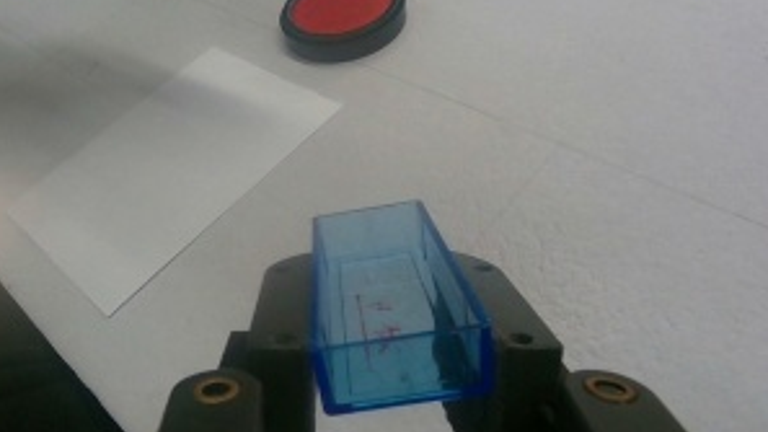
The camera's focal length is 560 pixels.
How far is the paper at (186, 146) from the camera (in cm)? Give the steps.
Real span ≈ 14.5 cm
Edge pixels: (58, 263), (269, 72)
Span in the image = √((269 - 58)² + (263 - 72)²) = 285 px
Distance from the camera = focal length × real span / span in the image = 560 × 14.5 / 285 = 28.5 cm
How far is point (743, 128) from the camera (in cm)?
22.0
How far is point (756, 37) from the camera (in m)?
0.25
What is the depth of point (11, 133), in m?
0.32
